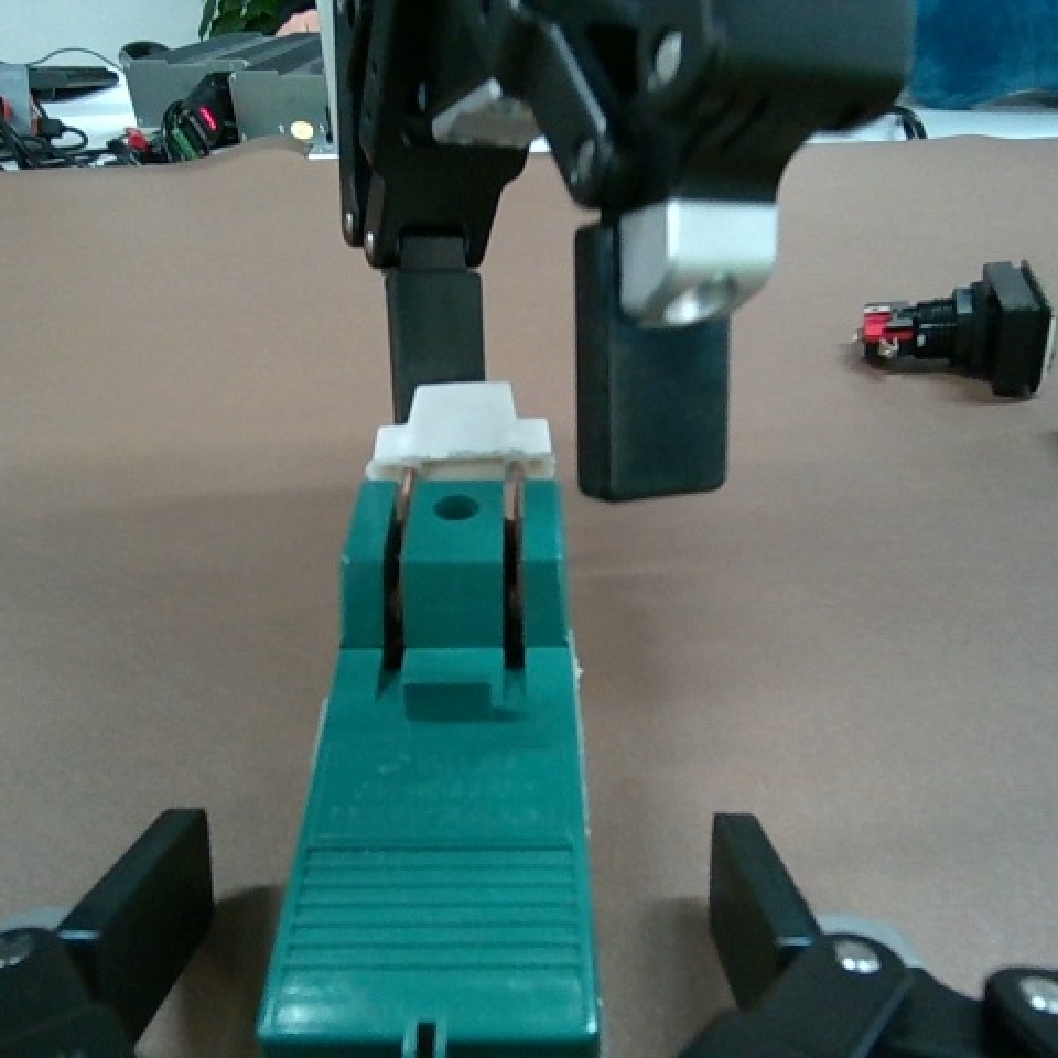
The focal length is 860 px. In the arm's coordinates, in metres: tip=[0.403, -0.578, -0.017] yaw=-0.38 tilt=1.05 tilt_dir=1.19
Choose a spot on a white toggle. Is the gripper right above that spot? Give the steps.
White toggle: pixel (457, 426)
Spot straight below the gripper: (460, 861)
Error right in the picture ~ 0.000 m
Error up in the picture ~ 0.066 m
Picture right, in the arm's axes = (cos(yaw), sin(yaw)) = (cos(-0.38), sin(-0.38)) = (0.929, -0.371)
Picture up, in the arm's axes = (-sin(yaw), cos(yaw)) = (0.371, 0.929)
Move = error right * picture right + error up * picture up = 0.000 * (0.929, -0.371) + 0.066 * (0.371, 0.929) = (0.024, 0.061) m
New position = tip + move = (0.403, -0.578) + (0.024, 0.061) = (0.427, -0.517) m
Length of the move = sqrt(0.024**2 + 0.061**2) = 0.066 m
Lined up (within 0.02 m)? 0.066 >= 0.02, so no
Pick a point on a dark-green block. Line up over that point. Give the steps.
Dark-green block: pixel (444, 838)
Spot straight below the gripper: (460, 861)
Error right in the picture ~ 0.001 m
Error up in the picture ~ -0.022 m, ignoring height (the point only appears above the landing spot because of the viewpoint)
Picture right, in the arm's axes = (cos(yaw), sin(yaw)) = (cos(-0.38), sin(-0.38)) = (0.929, -0.371)
Picture up, in the arm's axes = (-sin(yaw), cos(yaw)) = (0.371, 0.929)
Move = error right * picture right + error up * picture up = 0.001 * (0.929, -0.371) + (-0.022) * (0.371, 0.929) = (-0.007, -0.021) m
New position = tip + move = (0.403, -0.578) + (-0.007, -0.021) = (0.396, -0.599) m
Length of the move = sqrt((-0.007)**2 + (-0.021)**2) = 0.022 m
Lined up to begin with (within 0.02 m)? 0.022 >= 0.02, so no
